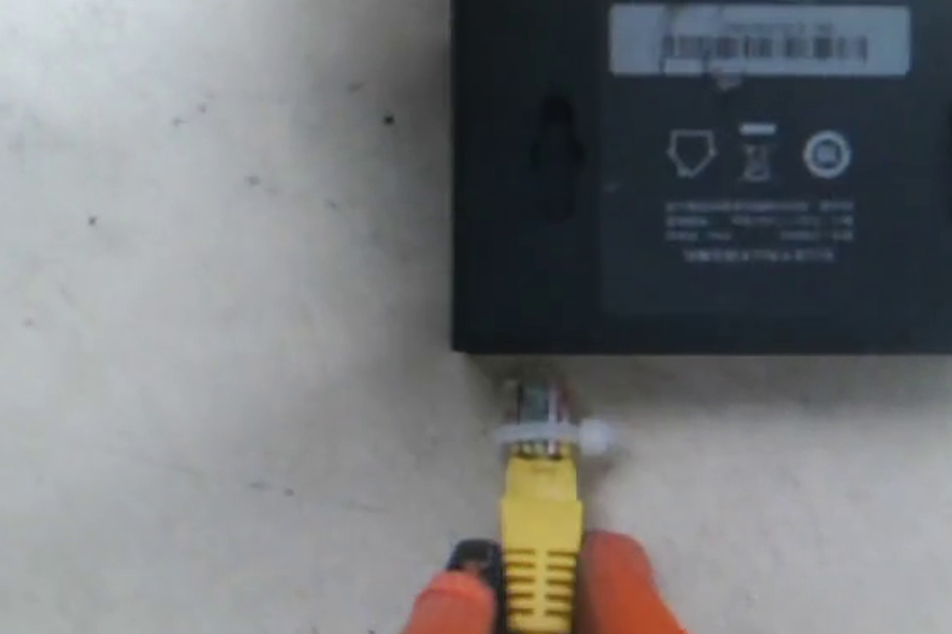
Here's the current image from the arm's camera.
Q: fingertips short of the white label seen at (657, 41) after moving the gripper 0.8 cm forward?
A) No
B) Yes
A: B)
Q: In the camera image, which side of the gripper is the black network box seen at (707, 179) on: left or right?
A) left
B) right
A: B)
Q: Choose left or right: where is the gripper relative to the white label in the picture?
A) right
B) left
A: B)
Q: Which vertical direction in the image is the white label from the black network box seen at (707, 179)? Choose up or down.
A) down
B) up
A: B)
